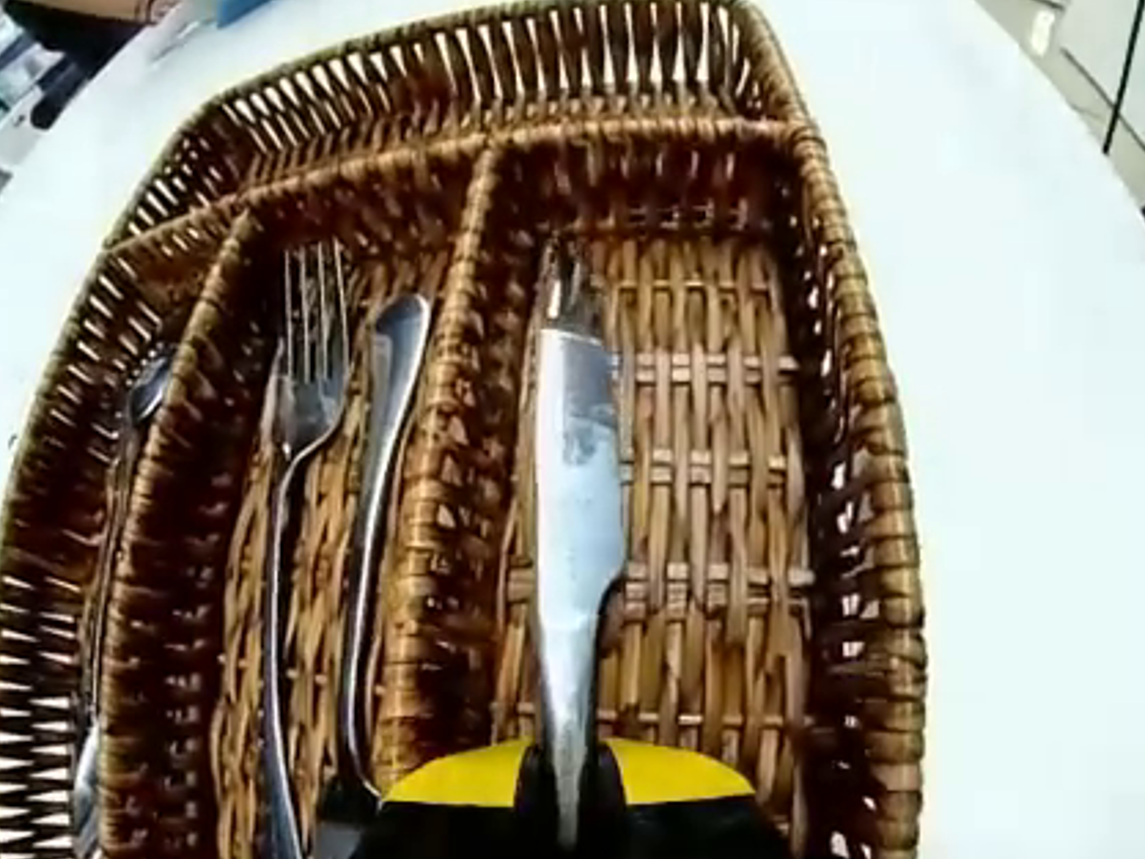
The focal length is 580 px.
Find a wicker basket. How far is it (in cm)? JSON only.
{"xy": [630, 124], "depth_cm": 12.4}
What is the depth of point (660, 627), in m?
0.13
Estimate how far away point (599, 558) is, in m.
0.12
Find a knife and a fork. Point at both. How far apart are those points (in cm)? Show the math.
Knife: at (580, 525), depth ≈ 12.3 cm
Fork: at (311, 371), depth ≈ 16.7 cm
Difference in the image plane ≈ 9.2 cm
Depth difference = 16.7 − 12.3 = 4.4 cm
Distance = √(difference in the image plane² + depth difference²) = √(9.2² + 4.4²) = 10.2 cm
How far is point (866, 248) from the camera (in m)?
0.16
